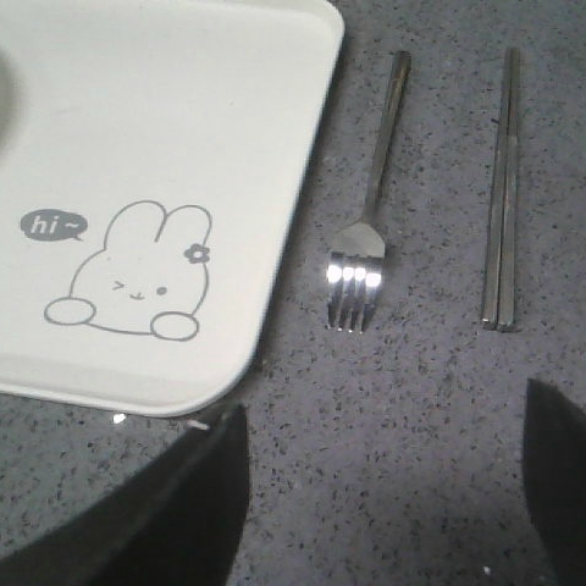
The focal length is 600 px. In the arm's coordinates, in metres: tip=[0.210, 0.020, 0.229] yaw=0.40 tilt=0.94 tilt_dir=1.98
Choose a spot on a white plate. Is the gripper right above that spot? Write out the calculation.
White plate: at (155, 121)
Going straight down, the gripper lands at: (401, 551)
Error right in the image ≈ -0.125 m
Error up in the image ≈ 0.213 m
Image right, in the arm's axes = (cos(yaw), sin(yaw)) = (cos(0.40), sin(0.40)) = (0.921, 0.389)
Image up, in the arm's axes = (-sin(yaw), cos(yaw)) = (-0.389, 0.921)
Move = error right × image right + error up × image up = -0.125 × (0.921, 0.389) + 0.213 × (-0.389, 0.921) = (-0.198, 0.148) m
Goal = tip + move = (0.210, 0.020) + (-0.198, 0.148) = (0.012, 0.168) m
Distance to move = √((-0.198)² + 0.148²) = 0.247 m
Lined up (within 0.02 m)? 0.247 ≥ 0.02, so no
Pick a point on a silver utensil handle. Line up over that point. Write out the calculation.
Silver utensil handle: at (402, 61)
Going straight down, the gripper lands at: (401, 551)
Error right in the image ≈ 0.010 m
Error up in the image ≈ 0.262 m
Image right, in the arm's axes = (cos(yaw), sin(yaw)) = (cos(0.40), sin(0.40)) = (0.921, 0.389)
Image up, in the arm's axes = (-sin(yaw), cos(yaw)) = (-0.389, 0.921)
Move = error right × image right + error up × image up = 0.010 × (0.921, 0.389) + 0.262 × (-0.389, 0.921) = (-0.093, 0.245) m
Goal = tip + move = (0.210, 0.020) + (-0.093, 0.245) = (0.117, 0.265) m
Distance to move = √((-0.093)² + 0.245²) = 0.262 m
Lined up before the move (within 0.02 m)? 0.262 ≥ 0.02, so no
